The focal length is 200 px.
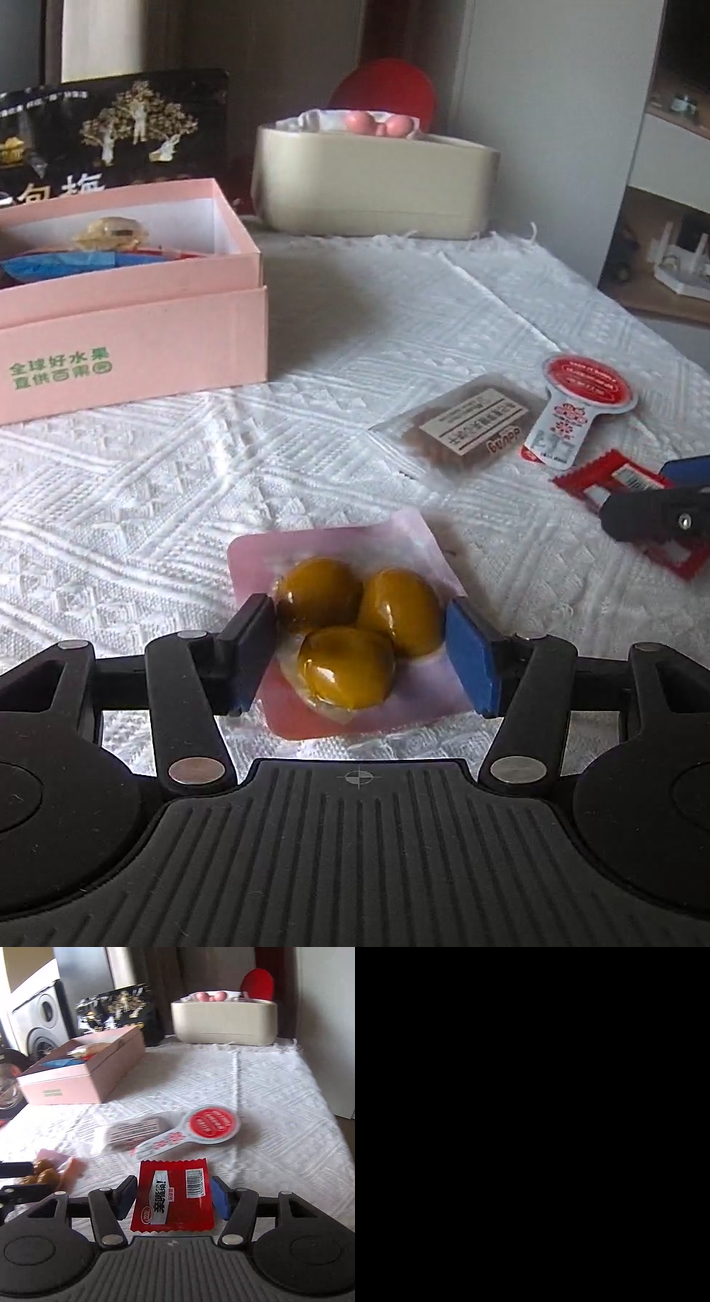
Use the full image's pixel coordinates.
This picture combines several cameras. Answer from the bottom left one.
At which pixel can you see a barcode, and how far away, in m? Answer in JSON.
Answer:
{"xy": [195, 1183], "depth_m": 0.141}

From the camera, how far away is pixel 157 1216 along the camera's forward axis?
118mm

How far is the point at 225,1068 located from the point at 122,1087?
175mm

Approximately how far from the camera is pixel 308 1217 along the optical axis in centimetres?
6.4

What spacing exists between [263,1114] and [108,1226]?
21.8 centimetres

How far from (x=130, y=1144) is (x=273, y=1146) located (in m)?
0.15

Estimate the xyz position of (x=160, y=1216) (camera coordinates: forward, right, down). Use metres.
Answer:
(0.119, -0.010, 0.057)

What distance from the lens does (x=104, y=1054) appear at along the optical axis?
292 mm

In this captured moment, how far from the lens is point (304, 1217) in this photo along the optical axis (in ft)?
0.21

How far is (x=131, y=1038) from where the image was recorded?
1.206ft

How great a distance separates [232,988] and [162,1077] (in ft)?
2.06

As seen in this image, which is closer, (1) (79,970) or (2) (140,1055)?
(2) (140,1055)

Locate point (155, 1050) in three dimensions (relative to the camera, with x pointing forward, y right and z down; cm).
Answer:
(43.7, -4.9, -16.7)

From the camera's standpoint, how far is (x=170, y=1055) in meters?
0.40

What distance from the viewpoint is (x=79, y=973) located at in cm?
56.0

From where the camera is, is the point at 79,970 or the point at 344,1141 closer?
the point at 344,1141

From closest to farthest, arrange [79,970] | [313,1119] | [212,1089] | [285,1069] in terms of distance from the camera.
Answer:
[313,1119] < [212,1089] < [285,1069] < [79,970]

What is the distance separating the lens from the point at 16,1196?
12.7 cm
